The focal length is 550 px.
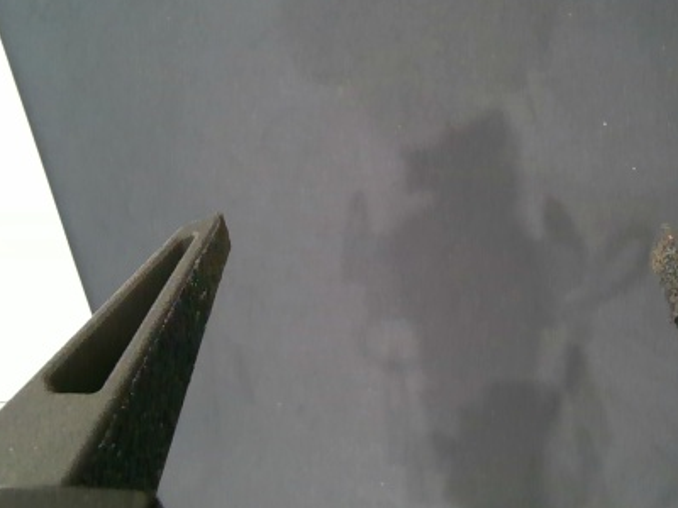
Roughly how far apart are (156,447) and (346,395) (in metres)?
0.260

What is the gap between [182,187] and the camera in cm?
33.3

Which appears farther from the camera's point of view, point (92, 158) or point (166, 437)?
point (92, 158)

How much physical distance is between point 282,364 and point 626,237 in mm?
215

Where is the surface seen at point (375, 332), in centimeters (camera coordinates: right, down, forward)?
(2.3, 4.7, 32.9)

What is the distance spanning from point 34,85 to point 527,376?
0.335 meters

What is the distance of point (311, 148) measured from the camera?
31.1 centimetres

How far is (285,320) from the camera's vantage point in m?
0.340

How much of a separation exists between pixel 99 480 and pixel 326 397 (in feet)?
0.917

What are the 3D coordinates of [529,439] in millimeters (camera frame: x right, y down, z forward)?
(116, 112, 322)

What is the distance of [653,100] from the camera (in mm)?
265

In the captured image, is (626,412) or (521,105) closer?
(521,105)

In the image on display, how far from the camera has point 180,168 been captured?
0.330 m

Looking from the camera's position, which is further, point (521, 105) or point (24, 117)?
point (24, 117)

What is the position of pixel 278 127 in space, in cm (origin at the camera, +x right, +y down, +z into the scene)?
(-3.3, -7.1, 31.2)

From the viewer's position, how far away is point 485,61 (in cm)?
28.0

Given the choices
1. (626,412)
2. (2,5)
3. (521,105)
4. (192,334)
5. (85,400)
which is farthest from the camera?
(2,5)

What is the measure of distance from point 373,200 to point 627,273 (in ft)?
0.481

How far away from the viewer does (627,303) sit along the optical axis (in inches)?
11.49

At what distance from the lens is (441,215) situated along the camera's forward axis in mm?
304

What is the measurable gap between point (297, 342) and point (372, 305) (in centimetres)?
5.3

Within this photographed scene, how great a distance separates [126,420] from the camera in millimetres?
80

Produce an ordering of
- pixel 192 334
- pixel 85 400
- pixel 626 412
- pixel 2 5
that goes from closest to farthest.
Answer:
pixel 85 400
pixel 192 334
pixel 626 412
pixel 2 5
